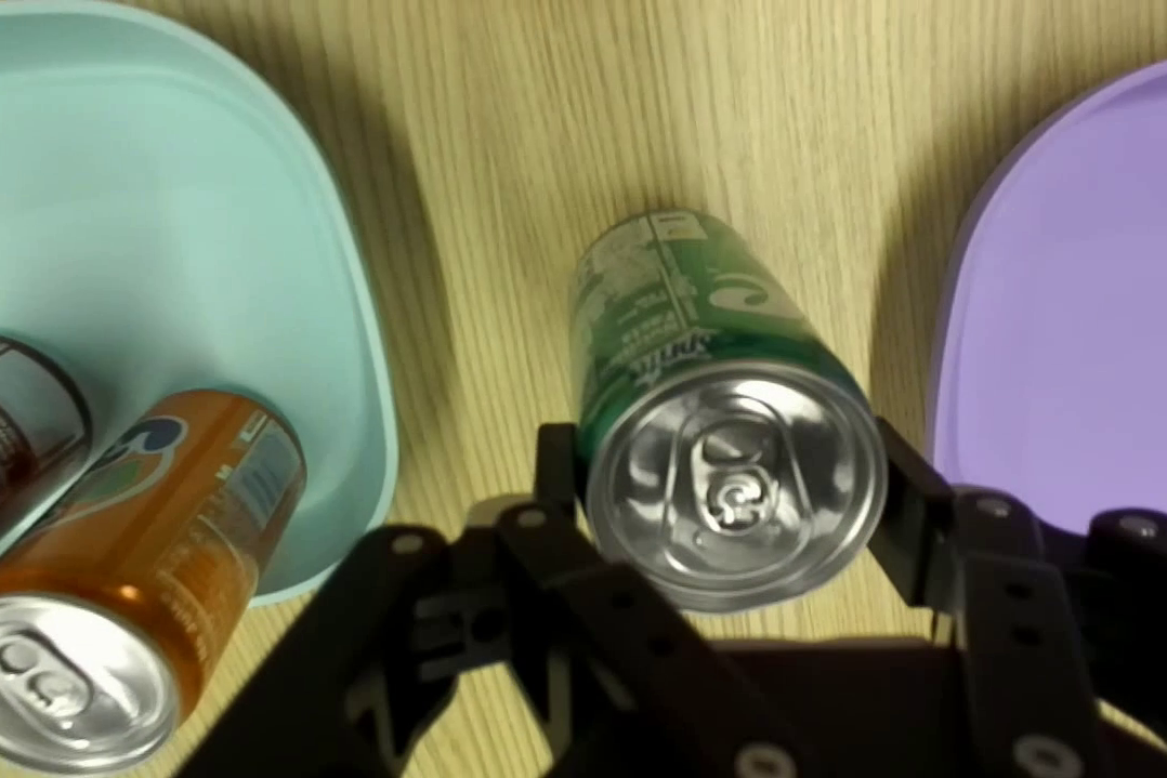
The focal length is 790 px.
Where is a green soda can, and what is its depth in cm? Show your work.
Location: (691, 313)
Endpoints: (576, 425), (863, 391)
Span in the image = √((863 − 576)² + (425 − 391)²) = 289 px
Physical span ≈ 5.2 cm
Distance = focal length × physical span / span in the image = 790 × 5.2 / 289 = 14.2 cm
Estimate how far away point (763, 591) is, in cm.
15.1
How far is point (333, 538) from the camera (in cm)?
26.2
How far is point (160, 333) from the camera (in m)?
0.25
